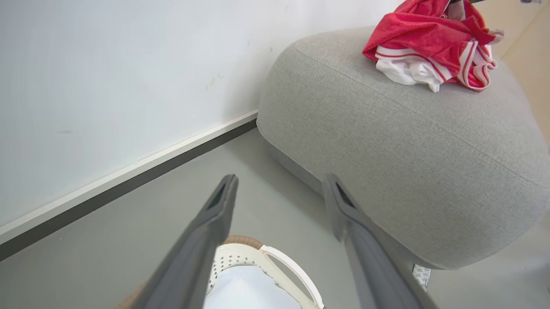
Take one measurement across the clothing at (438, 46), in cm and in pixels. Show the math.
Physical size ≈ 18.6 cm
Edges: (364, 46), (491, 46)
Size in the image = 491 - 364 = 127 px
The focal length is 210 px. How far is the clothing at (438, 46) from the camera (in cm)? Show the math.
Distance = focal length * physical size / size in the image = 210 * 18.6 / 127 = 30.8 cm
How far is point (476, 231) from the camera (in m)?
0.32
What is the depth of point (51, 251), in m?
0.36
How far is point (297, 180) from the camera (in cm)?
61.5
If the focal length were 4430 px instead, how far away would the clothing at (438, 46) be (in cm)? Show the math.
Distance = focal length * physical size / size in the image = 4430 * 18.6 / 127 = 648.8 cm
